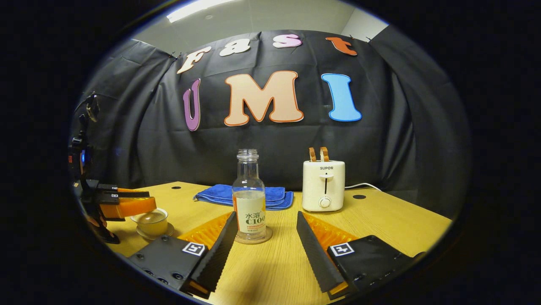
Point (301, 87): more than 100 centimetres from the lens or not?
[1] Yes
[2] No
2
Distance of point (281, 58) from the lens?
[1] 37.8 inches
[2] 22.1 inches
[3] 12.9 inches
2
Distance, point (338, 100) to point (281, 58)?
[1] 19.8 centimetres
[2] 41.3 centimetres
2
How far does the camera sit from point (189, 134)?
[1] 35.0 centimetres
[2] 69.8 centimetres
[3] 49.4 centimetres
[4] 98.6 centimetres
2
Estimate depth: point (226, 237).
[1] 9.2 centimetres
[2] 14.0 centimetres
1
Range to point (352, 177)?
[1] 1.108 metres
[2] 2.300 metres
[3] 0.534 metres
3
